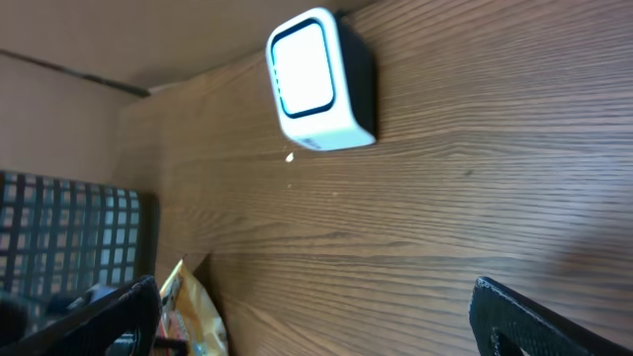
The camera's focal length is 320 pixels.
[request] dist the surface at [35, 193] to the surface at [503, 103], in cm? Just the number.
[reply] 64.9
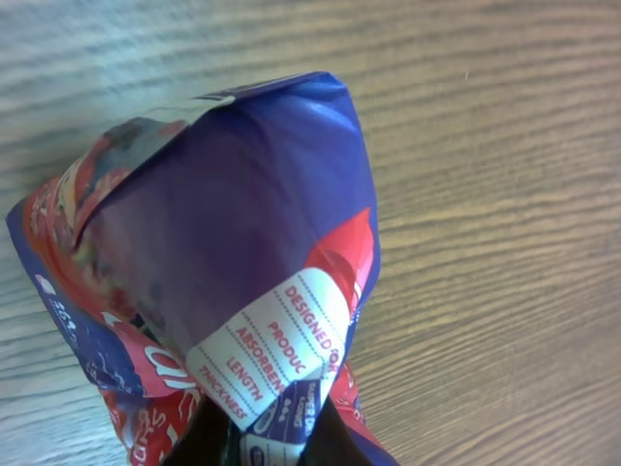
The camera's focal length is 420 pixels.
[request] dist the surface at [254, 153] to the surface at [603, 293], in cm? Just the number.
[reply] 36.7
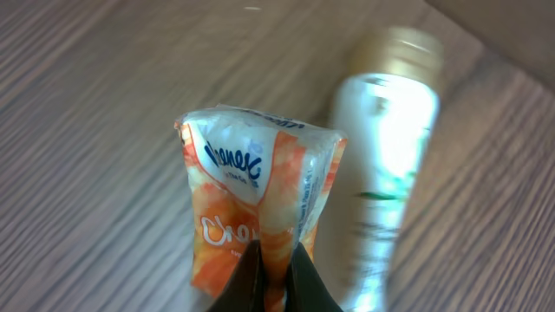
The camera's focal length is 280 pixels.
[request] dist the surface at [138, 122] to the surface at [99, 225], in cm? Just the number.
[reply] 6.1
